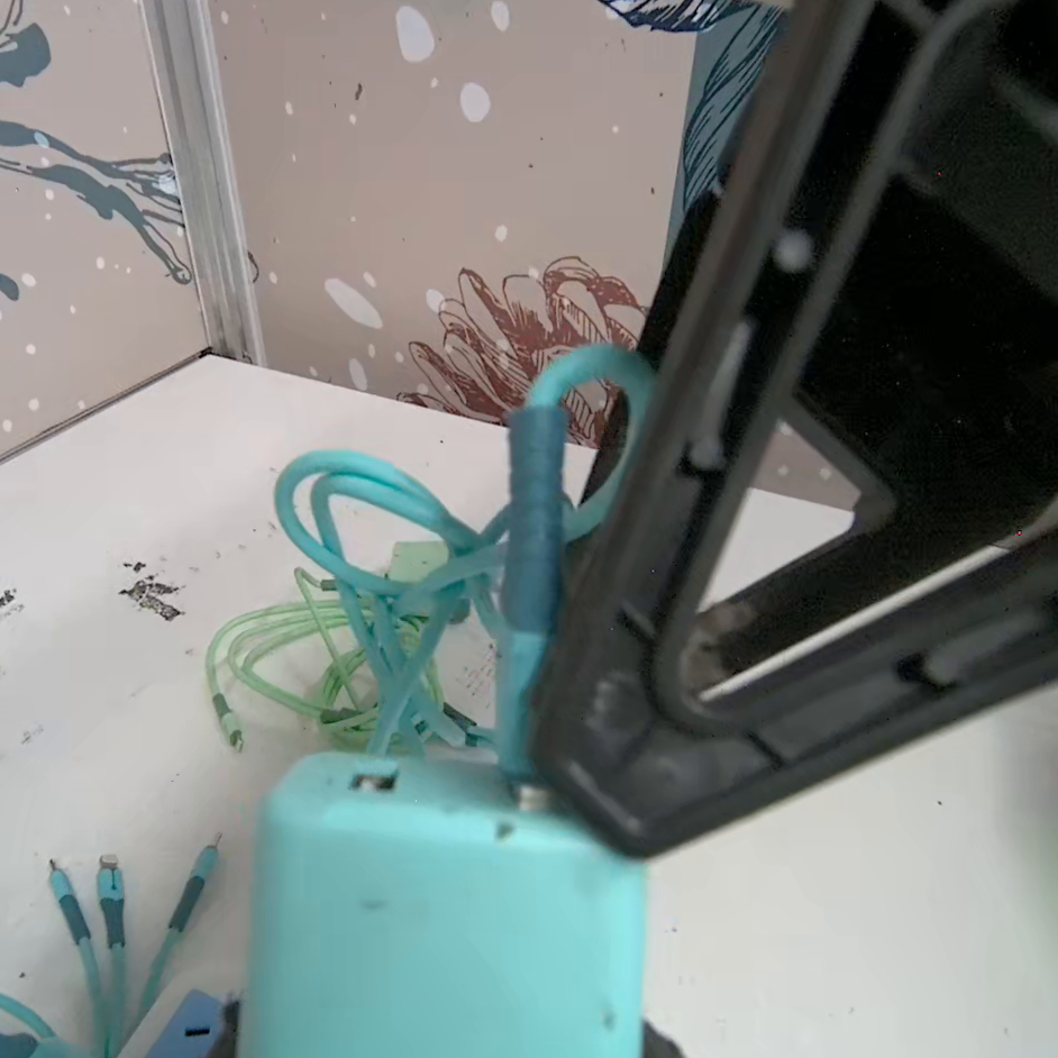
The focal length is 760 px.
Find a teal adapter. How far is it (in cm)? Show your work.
Position in the image: (447, 922)
Edge pixels: (243, 1005), (641, 1039)
Size in the image = sqrt((641 - 243)^2 + (1039 - 1005)^2) = 399 px
True size: about 3.9 cm
Depth = focal length * true size / size in the image = 760 * 3.9 / 399 = 7.4 cm
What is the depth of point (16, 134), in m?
0.563
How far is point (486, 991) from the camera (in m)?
0.072
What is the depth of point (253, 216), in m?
0.701
